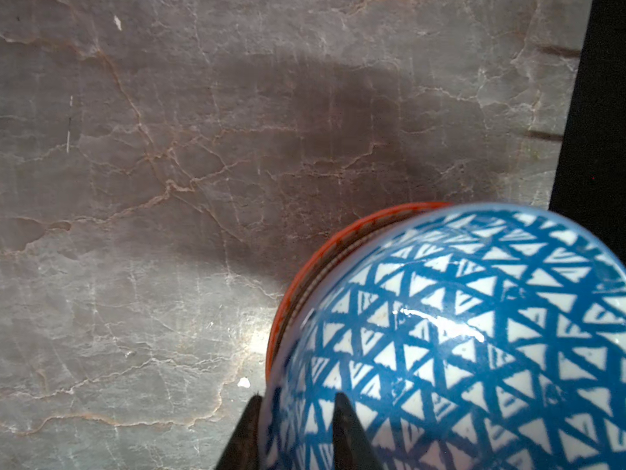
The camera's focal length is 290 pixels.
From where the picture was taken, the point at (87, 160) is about 14.2 cm away.
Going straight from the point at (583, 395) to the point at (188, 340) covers 17.0 cm.
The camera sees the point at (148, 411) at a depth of 16.3 cm.
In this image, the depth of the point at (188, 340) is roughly 16.0 cm.
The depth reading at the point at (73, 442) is 16.1 cm.
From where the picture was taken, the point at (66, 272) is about 14.8 cm away.
